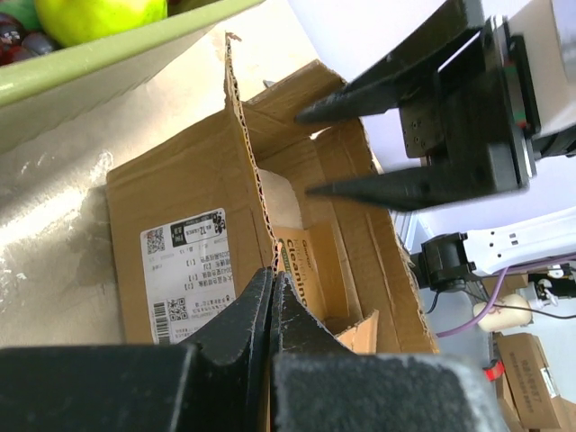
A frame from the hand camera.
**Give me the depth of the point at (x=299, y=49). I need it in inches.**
Around 25.5 inches.

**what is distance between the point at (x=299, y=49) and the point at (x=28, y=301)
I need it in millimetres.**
Approximately 590 millimetres.

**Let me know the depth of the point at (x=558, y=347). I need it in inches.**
I'd estimate 48.8 inches.

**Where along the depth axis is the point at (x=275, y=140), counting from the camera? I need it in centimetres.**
Looks like 28.1 centimetres.

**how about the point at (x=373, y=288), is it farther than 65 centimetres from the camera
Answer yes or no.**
no

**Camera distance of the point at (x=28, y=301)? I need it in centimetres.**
Its depth is about 22.8 centimetres.

